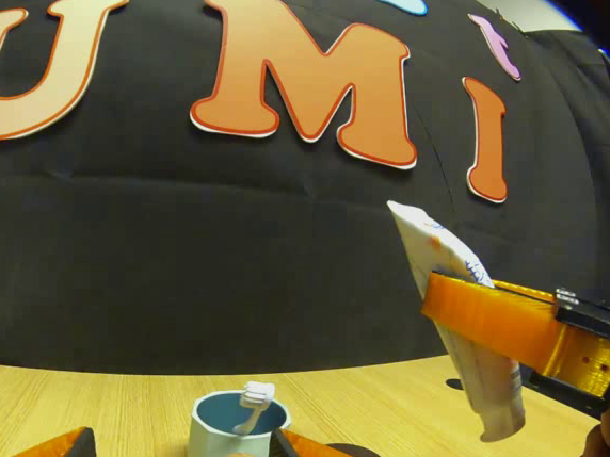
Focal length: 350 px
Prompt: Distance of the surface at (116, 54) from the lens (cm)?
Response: Around 37.9 centimeters.

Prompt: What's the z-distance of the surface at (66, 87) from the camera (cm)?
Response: Around 35.4 centimeters.

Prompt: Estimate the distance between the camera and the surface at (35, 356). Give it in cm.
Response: Around 35.1 centimeters.

